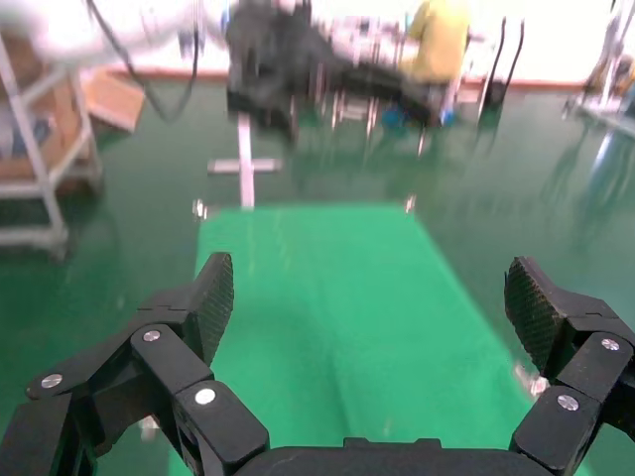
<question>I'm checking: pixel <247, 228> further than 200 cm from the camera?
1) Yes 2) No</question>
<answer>2) No</answer>
